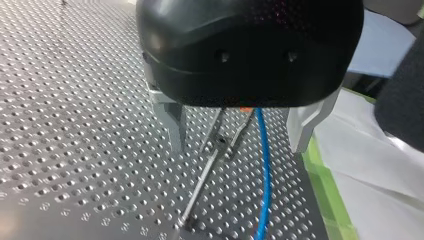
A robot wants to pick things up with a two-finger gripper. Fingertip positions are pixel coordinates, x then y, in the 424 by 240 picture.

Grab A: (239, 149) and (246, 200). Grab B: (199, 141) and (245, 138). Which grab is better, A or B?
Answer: B

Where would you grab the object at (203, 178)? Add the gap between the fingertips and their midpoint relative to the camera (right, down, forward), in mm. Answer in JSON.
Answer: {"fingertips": [[190, 124], [255, 156]], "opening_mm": 66, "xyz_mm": [7, 10, 280]}

